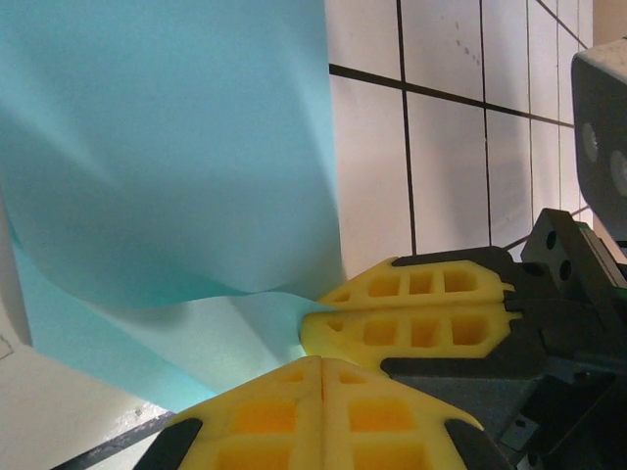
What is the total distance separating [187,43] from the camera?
10.3 cm

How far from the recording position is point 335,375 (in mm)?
81

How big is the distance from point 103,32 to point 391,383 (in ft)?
0.328

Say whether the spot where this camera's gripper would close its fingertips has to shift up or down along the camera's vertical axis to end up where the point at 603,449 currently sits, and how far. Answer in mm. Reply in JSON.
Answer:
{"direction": "down", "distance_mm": 20}

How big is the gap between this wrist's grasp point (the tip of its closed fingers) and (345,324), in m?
0.031

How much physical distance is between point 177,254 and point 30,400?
0.144 feet

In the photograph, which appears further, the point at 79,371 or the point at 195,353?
the point at 195,353

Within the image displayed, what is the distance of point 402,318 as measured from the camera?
0.377ft

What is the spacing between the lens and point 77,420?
0.087 metres

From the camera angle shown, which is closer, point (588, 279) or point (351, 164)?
point (588, 279)

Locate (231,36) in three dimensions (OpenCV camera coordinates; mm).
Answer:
(-24, -59, 113)

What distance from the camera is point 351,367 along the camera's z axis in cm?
8.4

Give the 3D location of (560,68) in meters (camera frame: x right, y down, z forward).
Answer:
(0.255, -0.173, 0.392)

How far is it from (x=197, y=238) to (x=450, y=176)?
0.158 metres

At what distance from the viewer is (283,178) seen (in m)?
0.129

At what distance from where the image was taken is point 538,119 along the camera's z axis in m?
0.339

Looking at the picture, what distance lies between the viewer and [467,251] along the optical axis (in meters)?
0.133

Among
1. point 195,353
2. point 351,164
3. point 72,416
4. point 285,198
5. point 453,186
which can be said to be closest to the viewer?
point 72,416

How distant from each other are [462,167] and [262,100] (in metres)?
0.149

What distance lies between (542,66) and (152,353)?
39.3 cm

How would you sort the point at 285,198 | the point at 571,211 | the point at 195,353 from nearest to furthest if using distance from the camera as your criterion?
1. the point at 195,353
2. the point at 285,198
3. the point at 571,211

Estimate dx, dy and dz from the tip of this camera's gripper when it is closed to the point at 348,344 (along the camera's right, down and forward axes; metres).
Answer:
(0.009, -0.003, 0.020)

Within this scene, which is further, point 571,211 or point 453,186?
point 571,211

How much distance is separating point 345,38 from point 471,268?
9.9 cm

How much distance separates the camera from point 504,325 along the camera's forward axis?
10.2cm

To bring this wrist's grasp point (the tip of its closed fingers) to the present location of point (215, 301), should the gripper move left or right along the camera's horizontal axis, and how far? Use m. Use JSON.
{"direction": "left", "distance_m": 0.029}

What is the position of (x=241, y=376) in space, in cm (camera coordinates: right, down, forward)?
(-2.2, 4.3, 11.8)
